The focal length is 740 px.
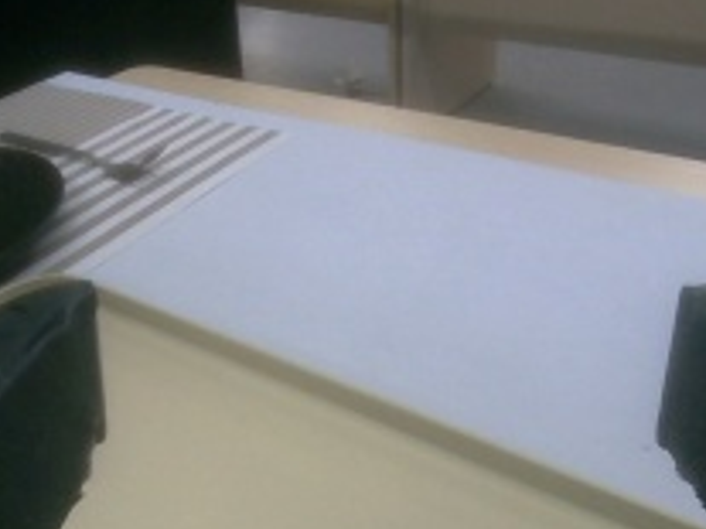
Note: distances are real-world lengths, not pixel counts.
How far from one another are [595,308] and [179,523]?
23.3 cm

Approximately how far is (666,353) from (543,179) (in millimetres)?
176

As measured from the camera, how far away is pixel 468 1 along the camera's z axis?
1.700 m

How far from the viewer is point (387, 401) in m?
0.317

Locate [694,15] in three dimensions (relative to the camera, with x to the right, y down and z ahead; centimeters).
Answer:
(68.2, -50.0, 152.4)

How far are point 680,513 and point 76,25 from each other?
2.601 ft

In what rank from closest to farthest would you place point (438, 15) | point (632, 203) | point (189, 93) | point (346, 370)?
point (346, 370) < point (632, 203) < point (189, 93) < point (438, 15)

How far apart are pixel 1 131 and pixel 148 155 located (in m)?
0.159

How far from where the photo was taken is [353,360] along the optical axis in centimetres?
36.1

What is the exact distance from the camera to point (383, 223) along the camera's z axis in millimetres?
467

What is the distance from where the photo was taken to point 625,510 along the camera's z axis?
0.888 ft

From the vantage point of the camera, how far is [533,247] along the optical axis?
1.436ft

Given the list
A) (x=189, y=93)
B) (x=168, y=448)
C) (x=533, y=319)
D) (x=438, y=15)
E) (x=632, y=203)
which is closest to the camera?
(x=168, y=448)

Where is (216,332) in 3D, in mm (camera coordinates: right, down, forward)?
(-66, 33, 357)

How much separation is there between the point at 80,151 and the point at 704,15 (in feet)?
4.532

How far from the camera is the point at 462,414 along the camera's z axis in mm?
328

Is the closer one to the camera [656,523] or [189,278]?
[656,523]

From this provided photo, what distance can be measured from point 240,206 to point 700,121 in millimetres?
1652

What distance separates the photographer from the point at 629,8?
156.8cm

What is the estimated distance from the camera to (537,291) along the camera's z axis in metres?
0.403

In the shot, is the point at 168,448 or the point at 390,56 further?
the point at 390,56

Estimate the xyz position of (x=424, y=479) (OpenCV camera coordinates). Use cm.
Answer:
(2.8, 8.4, 29.1)

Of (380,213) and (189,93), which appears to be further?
(189,93)
